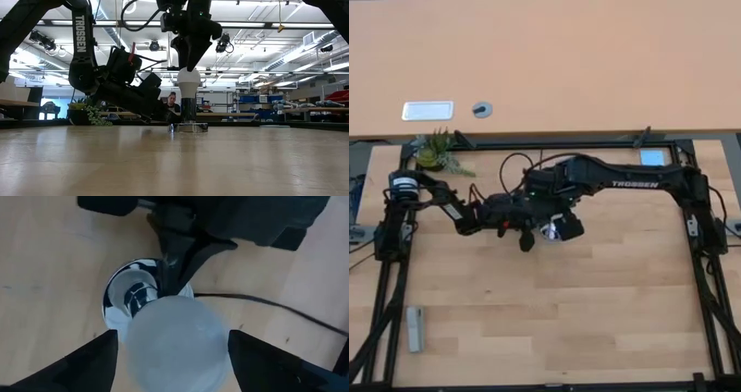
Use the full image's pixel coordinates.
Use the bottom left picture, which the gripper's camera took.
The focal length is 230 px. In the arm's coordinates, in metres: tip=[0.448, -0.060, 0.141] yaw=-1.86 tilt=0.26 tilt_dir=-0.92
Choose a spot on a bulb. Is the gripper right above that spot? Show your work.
Bulb: pixel (178, 349)
Spot straight below the gripper: (172, 337)
Gap right in the picture ≈ 0.003 m
Gap up in the picture ≈ -0.005 m
Picture right, in the arm's axes = (cos(yaw), sin(yaw)) = (cos(-1.86), sin(-1.86)) = (-0.285, -0.958)
Picture up, in the arm's axes = (-sin(yaw), cos(yaw)) = (0.958, -0.285)
Move = gap right × picture right + gap up × picture up = 0.003 × (-0.285, -0.958) + (-0.005) × (0.958, -0.285) = (-0.006, -0.001) m
Target = tip + move = (0.448, -0.060) + (-0.006, -0.001) = (0.442, -0.061) m
Distance to move = √((-0.006)² + (-0.001)²) = 0.006 m
Lined up (within 0.02 m)? 0.006 < 0.02, so yes
